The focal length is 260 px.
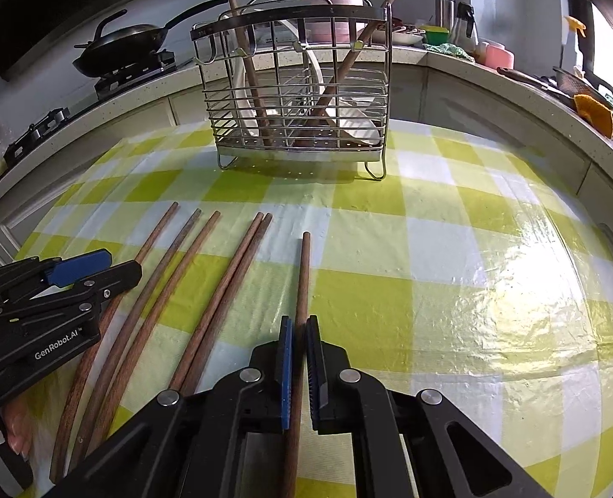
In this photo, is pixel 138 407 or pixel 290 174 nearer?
pixel 138 407

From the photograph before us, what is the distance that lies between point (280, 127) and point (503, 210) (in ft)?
0.702

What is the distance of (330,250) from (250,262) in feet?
0.170

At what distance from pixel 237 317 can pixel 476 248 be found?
0.550 feet

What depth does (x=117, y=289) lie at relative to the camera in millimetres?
131

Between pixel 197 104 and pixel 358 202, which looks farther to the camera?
pixel 197 104

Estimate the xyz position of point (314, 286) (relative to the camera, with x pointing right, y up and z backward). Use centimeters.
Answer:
(0.5, -2.2, -14.9)

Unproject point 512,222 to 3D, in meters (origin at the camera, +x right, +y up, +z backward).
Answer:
(0.184, 0.026, -0.178)

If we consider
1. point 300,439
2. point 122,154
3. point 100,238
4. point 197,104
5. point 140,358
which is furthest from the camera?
point 197,104

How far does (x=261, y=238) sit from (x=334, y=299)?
6.8cm

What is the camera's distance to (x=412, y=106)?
559 mm

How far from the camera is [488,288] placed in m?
0.139

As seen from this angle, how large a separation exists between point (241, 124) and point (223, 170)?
0.054m

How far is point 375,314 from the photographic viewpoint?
13.5 centimetres

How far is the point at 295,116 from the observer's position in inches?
7.64

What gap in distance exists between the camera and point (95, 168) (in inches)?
13.20

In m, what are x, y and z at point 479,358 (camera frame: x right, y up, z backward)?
(0.095, -0.058, -0.110)

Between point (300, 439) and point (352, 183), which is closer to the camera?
point (300, 439)

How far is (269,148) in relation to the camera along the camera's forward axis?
210 millimetres

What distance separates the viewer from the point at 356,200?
0.201 meters

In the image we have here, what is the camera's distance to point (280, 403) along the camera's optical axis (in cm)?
6.9

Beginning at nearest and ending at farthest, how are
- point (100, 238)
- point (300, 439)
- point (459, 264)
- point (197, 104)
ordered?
point (300, 439) → point (459, 264) → point (100, 238) → point (197, 104)

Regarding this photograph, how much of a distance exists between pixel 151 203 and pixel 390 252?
0.221m
